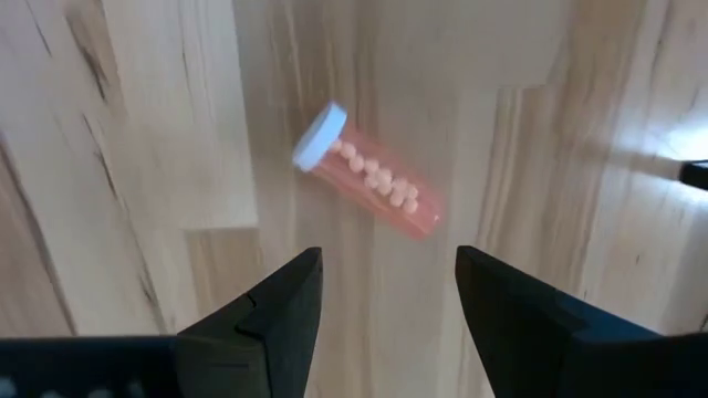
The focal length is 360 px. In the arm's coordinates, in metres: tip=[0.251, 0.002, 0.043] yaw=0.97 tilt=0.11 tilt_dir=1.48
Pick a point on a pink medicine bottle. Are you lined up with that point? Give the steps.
Pink medicine bottle: pixel (337, 154)
Where the gripper would land: (372, 200)
Gap right in the picture ≈ -0.015 m
Gap up in the picture ≈ 0.022 m
Picture right, in the arm's axes = (cos(yaw), sin(yaw)) = (cos(0.97), sin(0.97)) = (0.565, 0.825)
Picture up, in the arm's axes = (-sin(yaw), cos(yaw)) = (-0.825, 0.565)
Move = gap right · picture right + gap up · picture up = -0.015 · (0.565, 0.825) + 0.022 · (-0.825, 0.565) = (-0.027, 0.000) m
Target = tip + move = (0.251, 0.002) + (-0.027, 0.000) = (0.224, 0.002) m
Length of the move = √((-0.027)² + 0.000²) = 0.027 m
Lined up (within 0.02 m)? 0.027 ≥ 0.02, so no
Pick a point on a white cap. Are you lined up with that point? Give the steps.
White cap: pixel (325, 128)
Where the gripper would land: (372, 200)
Gap right in the picture ≈ -0.021 m
Gap up in the picture ≈ 0.036 m
Picture right, in the arm's axes = (cos(yaw), sin(yaw)) = (cos(0.97), sin(0.97)) = (0.565, 0.825)
Picture up, in the arm's axes = (-sin(yaw), cos(yaw)) = (-0.825, 0.565)
Move = gap right · picture right + gap up · picture up = -0.021 · (0.565, 0.825) + 0.036 · (-0.825, 0.565) = (-0.042, 0.003) m
Target = tip + move = (0.251, 0.002) + (-0.042, 0.003) = (0.209, 0.005) m
Length of the move = √((-0.042)² + 0.003²) = 0.042 m
Lined up (within 0.02 m)? 0.042 ≥ 0.02, so no
